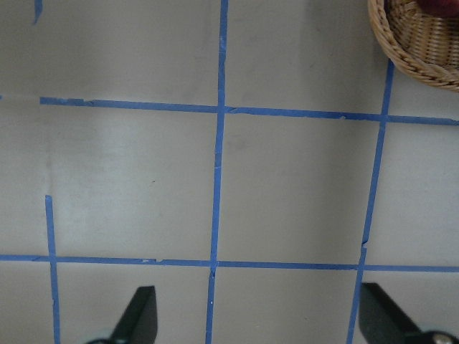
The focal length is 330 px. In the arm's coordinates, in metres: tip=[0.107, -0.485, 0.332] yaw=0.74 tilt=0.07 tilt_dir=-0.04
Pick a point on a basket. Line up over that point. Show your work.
Basket: at (419, 41)
Where the gripper would land: (229, 177)
Error right in the picture ≈ 0.262 m
Error up in the picture ≈ 0.185 m
Picture right, in the arm's axes = (cos(yaw), sin(yaw)) = (cos(0.74), sin(0.74)) = (0.738, 0.674)
Picture up, in the arm's axes = (-sin(yaw), cos(yaw)) = (-0.674, 0.738)
Move = error right × picture right + error up × picture up = 0.262 × (0.738, 0.674) + 0.185 × (-0.674, 0.738) = (0.069, 0.313) m
Goal = tip + move = (0.107, -0.485) + (0.069, 0.313) = (0.176, -0.172) m
Distance to move = √(0.069² + 0.313²) = 0.321 m
Lined up before moving (within 0.02 m)? 0.321 ≥ 0.02, so no
